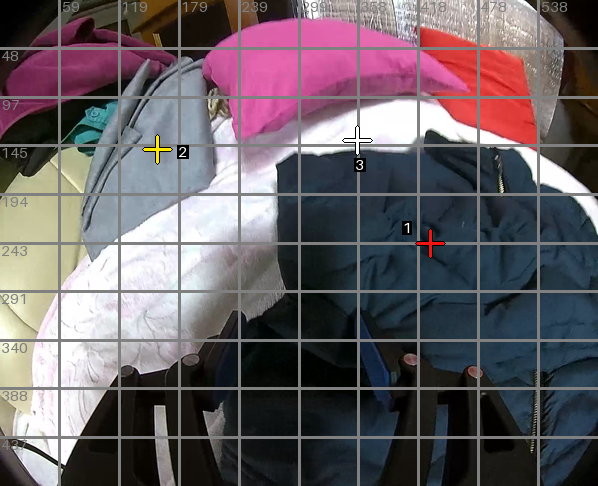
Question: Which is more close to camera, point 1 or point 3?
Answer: Point 1.

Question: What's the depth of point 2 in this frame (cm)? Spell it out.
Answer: Twenty-eight centimetres.

